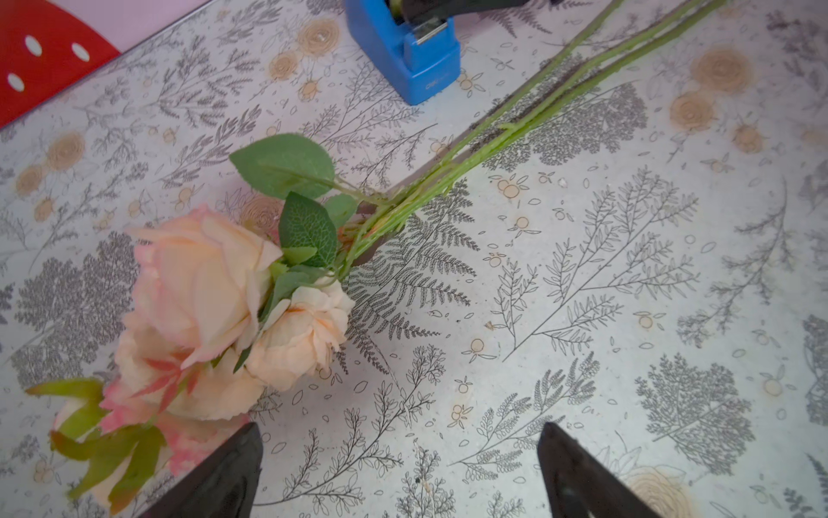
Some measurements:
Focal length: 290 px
Input: Gripper yanks the grey fern-printed table covering @ (602, 292) sideways, camera view: which way does it go, right or left?
Output: left
Input: With a gradient filter shading the lower part of the frame, which of the bouquet @ (237, 320) or the blue dispenser @ (418, 63) receives heavier shading?
Output: the bouquet
Input: In a frame centered on the grey fern-printed table covering @ (602, 292) with image x pointing right, is the x coordinate of the blue dispenser @ (418, 63) negative or positive?
Output: negative
Input: If the blue dispenser @ (418, 63) drifted to the right in the image and the bouquet @ (237, 320) didn't move, would the two get closer horizontally?
Output: no
Input: Suppose the bouquet @ (237, 320) were placed in the grey fern-printed table covering @ (602, 292)'s spot. Would it appear larger in the camera image than it does now?
Output: no
